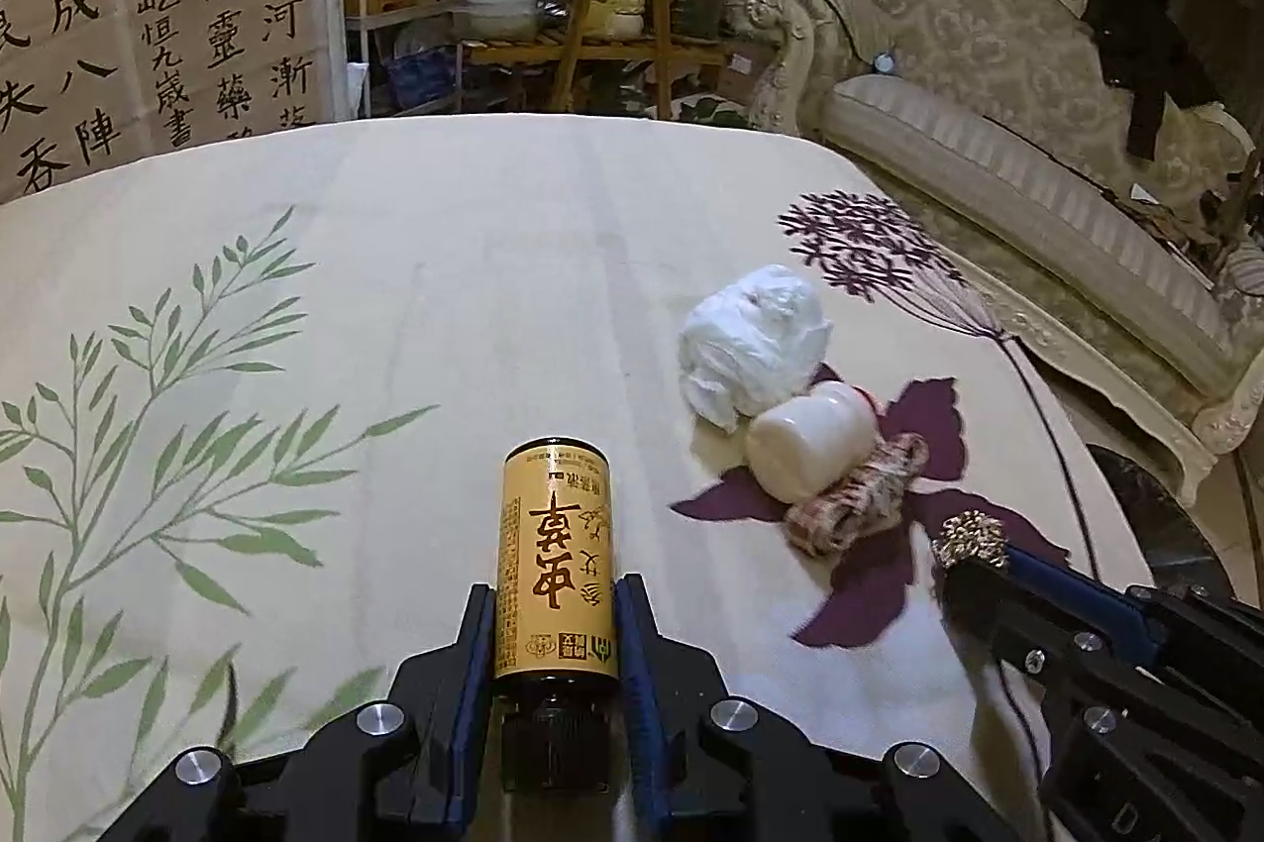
foreground pick, the white tissue near (753, 343) vs the bottle near (555, 670) = the bottle
grip width for the bottle near (555, 670) = 2 centimeters
the bottle near (555, 670) distance from the white tissue near (753, 343) = 10 centimeters
